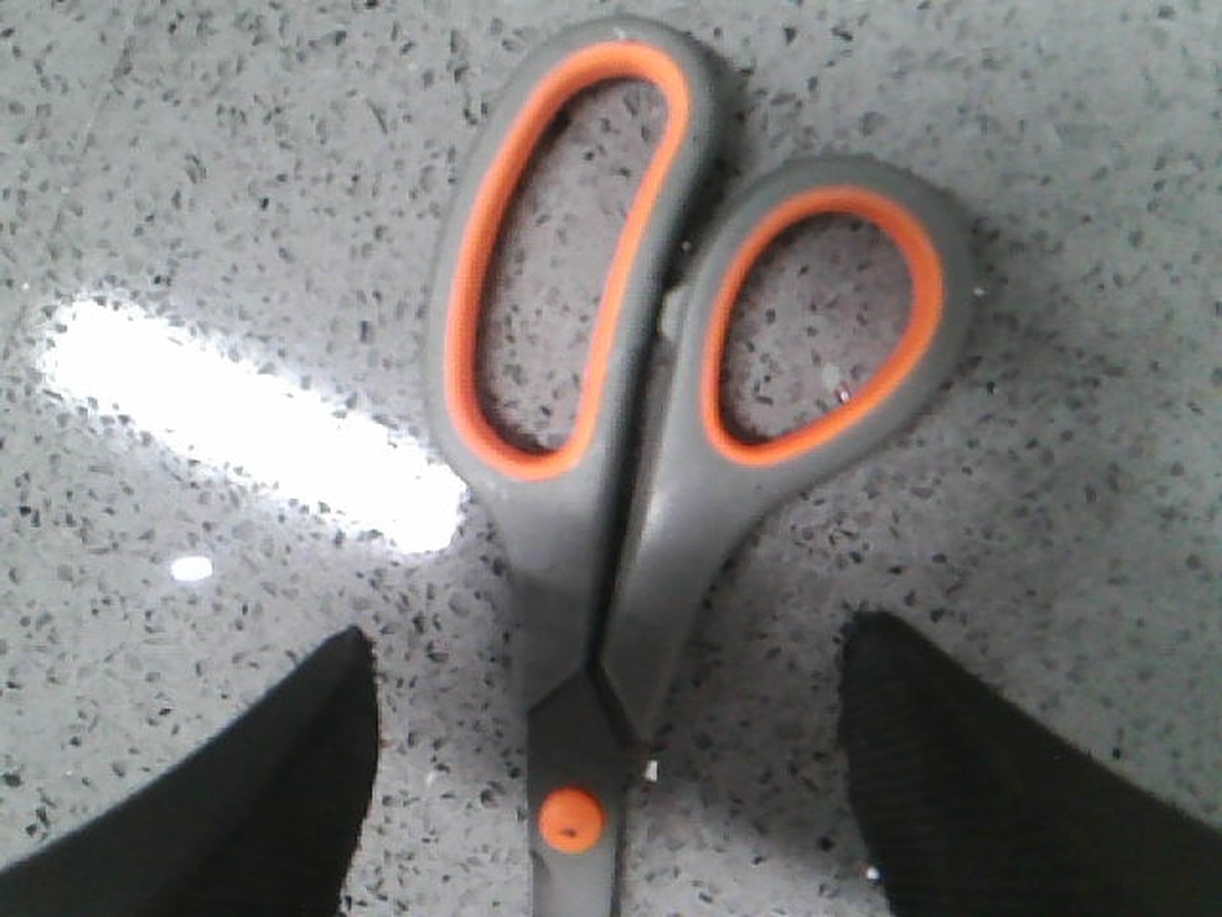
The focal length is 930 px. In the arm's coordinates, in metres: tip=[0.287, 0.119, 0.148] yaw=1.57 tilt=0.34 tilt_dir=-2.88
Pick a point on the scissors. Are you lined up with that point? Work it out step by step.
Scissors: at (621, 520)
Going straight down, the gripper lands at: (637, 641)
Offset right in the image: about -0.001 m
Offset up in the image: about 0.019 m
Image right, in the arm's axes = (cos(yaw), sin(yaw)) = (cos(1.57), sin(1.57)) = (0.001, 1.000)
Image up, in the arm's axes = (-sin(yaw), cos(yaw)) = (-1.000, 0.001)
Move = offset right * image right + offset up * image up = -0.001 * (0.001, 1.000) + 0.019 * (-1.000, 0.001) = (-0.019, -0.001) m
Target = tip + move = (0.287, 0.119) + (-0.019, -0.001) = (0.268, 0.118) m
Distance to move = sqrt((-0.019)^2 + (-0.001)^2) = 0.019 m
Lined up (within 0.02 m)? 0.019 < 0.02, so yes
